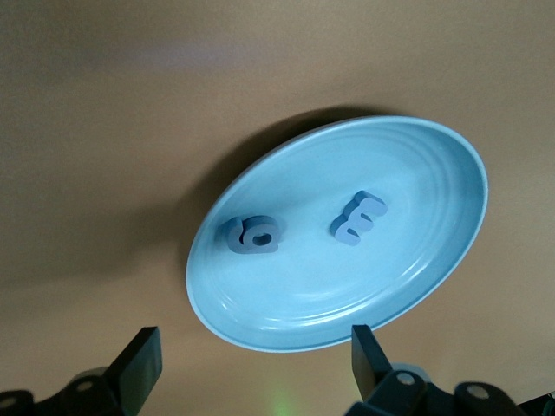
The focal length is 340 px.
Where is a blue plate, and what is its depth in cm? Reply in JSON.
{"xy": [261, 308], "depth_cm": 24.4}
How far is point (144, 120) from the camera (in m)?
0.152
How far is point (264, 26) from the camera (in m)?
0.141
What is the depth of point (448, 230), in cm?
24.0
